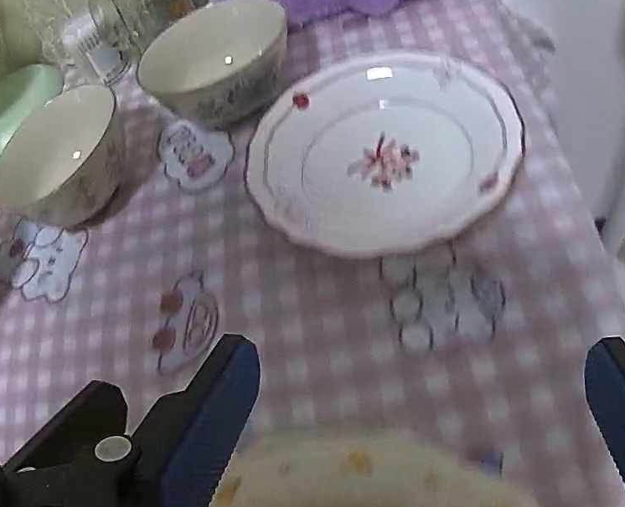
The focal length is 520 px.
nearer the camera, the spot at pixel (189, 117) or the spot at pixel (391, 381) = The spot at pixel (391, 381).
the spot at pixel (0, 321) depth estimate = 14.6 inches.
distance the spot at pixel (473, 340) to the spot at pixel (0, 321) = 14.4 inches.
